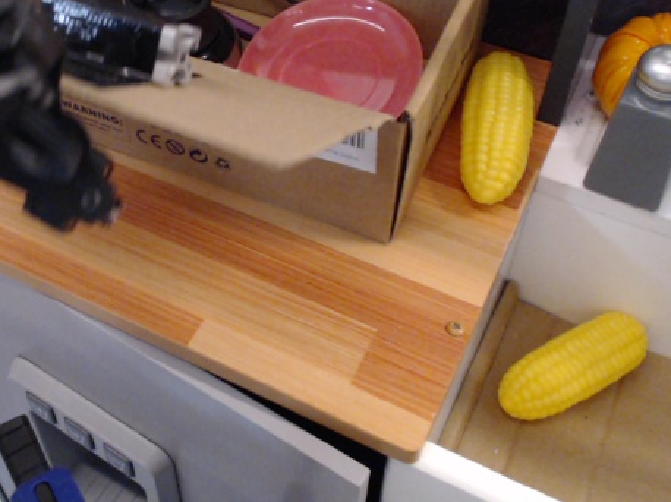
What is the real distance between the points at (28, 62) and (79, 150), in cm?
6.3
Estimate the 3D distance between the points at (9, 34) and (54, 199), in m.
0.085
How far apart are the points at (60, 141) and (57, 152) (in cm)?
0.4
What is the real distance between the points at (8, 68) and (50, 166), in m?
0.073
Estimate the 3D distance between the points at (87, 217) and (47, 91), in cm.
4.0
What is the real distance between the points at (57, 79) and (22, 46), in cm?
7.4
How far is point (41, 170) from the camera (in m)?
0.264
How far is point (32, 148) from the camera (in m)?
0.265
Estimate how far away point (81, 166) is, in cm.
26.4
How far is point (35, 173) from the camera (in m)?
0.264
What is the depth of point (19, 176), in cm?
26.4
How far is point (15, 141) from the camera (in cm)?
26.5
